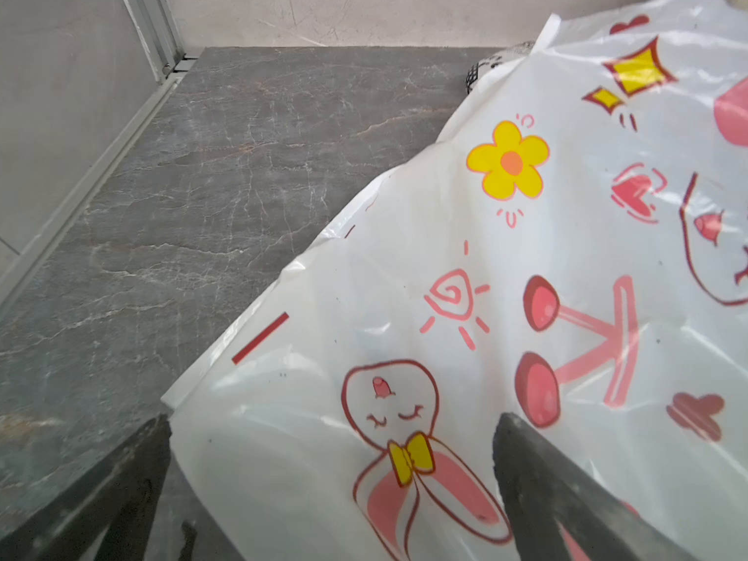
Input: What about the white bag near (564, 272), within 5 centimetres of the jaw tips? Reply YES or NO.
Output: NO
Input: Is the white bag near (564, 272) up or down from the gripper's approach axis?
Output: up
